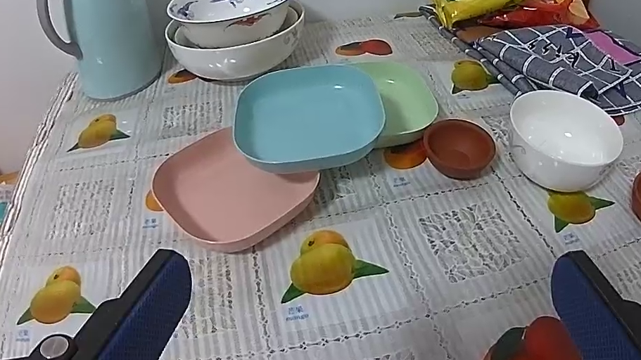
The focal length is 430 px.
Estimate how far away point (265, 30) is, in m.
0.531
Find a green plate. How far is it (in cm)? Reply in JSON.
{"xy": [408, 100], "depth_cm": 52.2}
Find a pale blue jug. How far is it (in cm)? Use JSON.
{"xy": [115, 46], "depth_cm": 49.4}
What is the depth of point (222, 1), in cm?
61.2
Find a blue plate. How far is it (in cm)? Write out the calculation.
Position in the image: (299, 119)
Edge pixels: (233, 126), (383, 110)
Span in the image = sqrt((383 - 233)^2 + (126 - 110)^2) = 151 px
Physical span ≈ 14.4 cm
Depth = focal length * physical span / span in the image = 430 * 14.4 / 151 = 41.0 cm
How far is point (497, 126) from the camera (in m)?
0.483
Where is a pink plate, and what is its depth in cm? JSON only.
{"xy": [217, 195], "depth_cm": 39.0}
